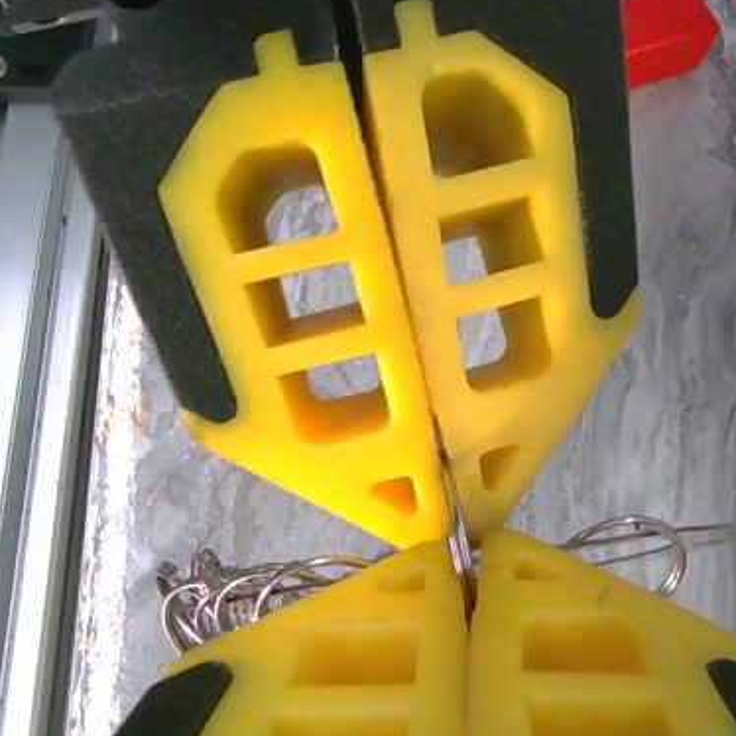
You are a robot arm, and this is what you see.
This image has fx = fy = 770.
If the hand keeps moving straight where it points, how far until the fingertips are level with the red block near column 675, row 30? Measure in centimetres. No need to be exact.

27

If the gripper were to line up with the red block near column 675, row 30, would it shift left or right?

right

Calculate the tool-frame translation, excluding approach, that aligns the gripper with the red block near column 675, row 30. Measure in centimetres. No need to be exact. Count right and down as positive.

[9, -3]

